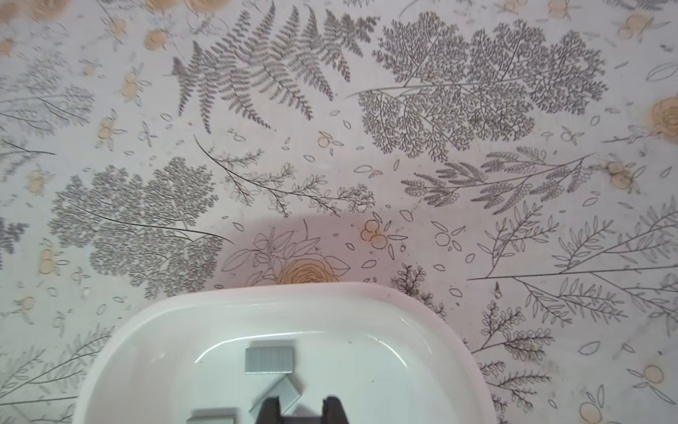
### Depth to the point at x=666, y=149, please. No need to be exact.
Approximately 22 cm

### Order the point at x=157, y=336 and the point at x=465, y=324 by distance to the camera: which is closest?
The point at x=157, y=336

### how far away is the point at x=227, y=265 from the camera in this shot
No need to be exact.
Approximately 21 cm

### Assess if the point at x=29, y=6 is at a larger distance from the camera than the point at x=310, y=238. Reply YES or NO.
YES

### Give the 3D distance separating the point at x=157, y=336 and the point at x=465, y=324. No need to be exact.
Approximately 16 cm

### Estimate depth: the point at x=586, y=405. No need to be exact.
Approximately 19 cm

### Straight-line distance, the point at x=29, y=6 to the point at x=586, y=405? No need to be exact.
Approximately 48 cm

